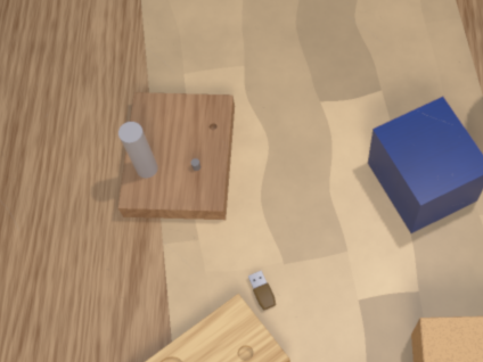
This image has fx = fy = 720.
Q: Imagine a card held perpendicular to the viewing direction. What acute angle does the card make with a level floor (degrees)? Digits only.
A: 27
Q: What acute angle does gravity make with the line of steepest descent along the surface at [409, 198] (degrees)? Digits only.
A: 1
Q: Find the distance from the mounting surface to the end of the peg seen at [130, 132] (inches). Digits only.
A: 2.4
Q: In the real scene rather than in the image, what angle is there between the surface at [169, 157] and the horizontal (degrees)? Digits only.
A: 0
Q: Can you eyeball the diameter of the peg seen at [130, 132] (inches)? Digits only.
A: 0.7
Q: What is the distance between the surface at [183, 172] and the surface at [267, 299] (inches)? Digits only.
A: 5.1
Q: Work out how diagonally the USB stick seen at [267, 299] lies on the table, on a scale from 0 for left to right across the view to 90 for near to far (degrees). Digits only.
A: 68
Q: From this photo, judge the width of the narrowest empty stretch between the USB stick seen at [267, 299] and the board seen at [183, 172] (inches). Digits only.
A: 2.2
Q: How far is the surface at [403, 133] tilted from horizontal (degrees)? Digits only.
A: 0
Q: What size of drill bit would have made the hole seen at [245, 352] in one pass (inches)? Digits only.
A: 0.5
